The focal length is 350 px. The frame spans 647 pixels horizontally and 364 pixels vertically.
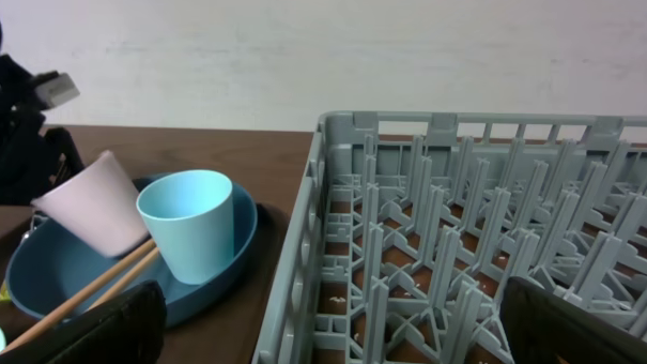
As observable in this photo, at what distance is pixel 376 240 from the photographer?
9.84 inches

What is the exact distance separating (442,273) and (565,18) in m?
0.464

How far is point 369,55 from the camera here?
54.5 cm

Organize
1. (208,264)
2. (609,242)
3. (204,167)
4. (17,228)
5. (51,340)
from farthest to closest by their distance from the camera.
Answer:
1. (204,167)
2. (17,228)
3. (208,264)
4. (609,242)
5. (51,340)

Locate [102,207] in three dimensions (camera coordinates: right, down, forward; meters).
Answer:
(-0.184, 0.021, 0.287)

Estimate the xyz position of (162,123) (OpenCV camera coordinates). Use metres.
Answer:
(-0.301, -0.109, 0.647)

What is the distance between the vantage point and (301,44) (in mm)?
548

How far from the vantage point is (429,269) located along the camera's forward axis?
322 millimetres

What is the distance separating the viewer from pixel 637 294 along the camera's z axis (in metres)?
0.281

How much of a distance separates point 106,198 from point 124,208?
1.6 centimetres

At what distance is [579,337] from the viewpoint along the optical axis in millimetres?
66

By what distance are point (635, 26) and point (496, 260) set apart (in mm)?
445

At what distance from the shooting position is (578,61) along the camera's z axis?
1.701 ft

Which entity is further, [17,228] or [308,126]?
[308,126]

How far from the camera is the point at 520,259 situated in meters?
0.270

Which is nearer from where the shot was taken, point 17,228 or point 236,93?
point 17,228

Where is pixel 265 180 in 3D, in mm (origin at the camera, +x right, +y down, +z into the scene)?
(-79, -2, 478)

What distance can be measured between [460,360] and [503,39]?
475 millimetres

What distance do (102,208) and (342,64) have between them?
1.322 feet

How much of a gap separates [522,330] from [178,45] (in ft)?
2.041

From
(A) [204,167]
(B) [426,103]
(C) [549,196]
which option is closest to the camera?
(C) [549,196]

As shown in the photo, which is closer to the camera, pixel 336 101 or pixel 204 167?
pixel 204 167

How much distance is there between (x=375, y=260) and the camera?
0.256m
